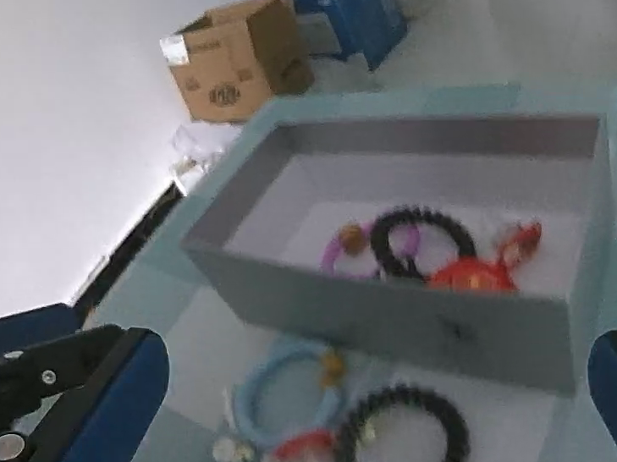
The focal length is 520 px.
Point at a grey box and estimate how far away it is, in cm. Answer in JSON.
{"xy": [316, 176], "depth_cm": 29.8}
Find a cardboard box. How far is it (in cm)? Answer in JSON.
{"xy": [241, 54], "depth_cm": 96.7}
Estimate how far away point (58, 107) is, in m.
0.896
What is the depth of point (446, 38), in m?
1.366
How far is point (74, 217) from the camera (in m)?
0.946
